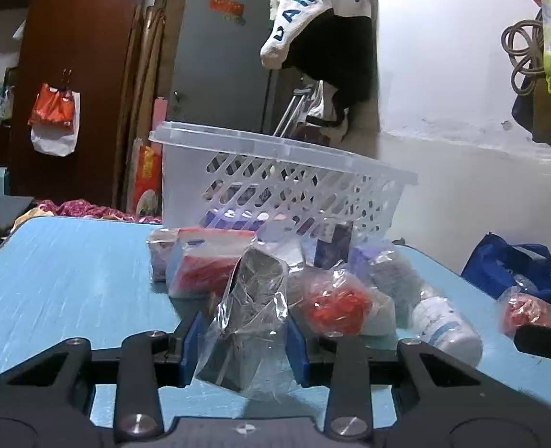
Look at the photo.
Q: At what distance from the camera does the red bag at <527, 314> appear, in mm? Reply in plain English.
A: The range from the camera to the red bag at <527, 314> is 187 mm.
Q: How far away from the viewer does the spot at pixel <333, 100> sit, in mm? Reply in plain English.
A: The z-distance from the camera to the spot at pixel <333, 100> is 1409 mm.
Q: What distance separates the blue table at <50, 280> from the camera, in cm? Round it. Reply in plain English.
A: The distance from the camera to the blue table at <50, 280> is 25 cm.
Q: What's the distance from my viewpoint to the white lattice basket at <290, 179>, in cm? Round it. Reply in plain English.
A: The range from the camera to the white lattice basket at <290, 179> is 33 cm.
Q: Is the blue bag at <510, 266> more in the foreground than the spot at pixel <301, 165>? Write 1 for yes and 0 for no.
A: 0
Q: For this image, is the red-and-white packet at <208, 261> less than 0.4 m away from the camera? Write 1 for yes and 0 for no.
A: 1
